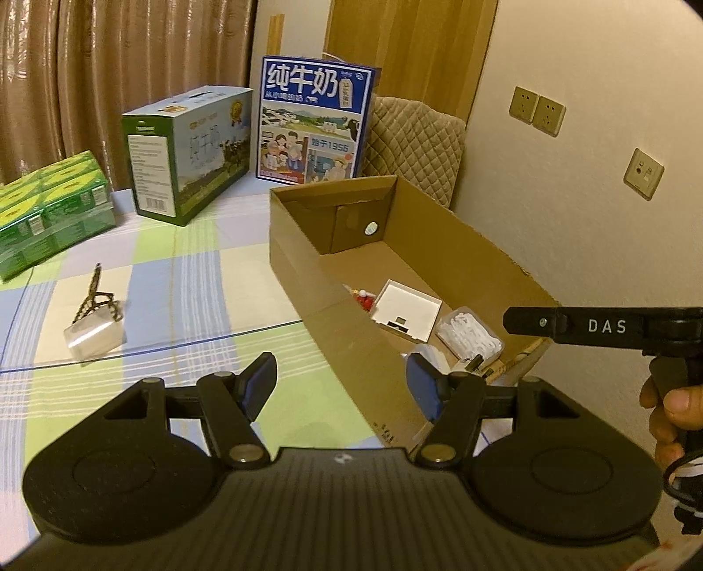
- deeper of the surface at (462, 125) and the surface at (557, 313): surface at (462, 125)
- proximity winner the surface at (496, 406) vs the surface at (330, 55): surface at (496, 406)
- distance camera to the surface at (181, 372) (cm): 33
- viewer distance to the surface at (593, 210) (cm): 61
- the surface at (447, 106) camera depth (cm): 82
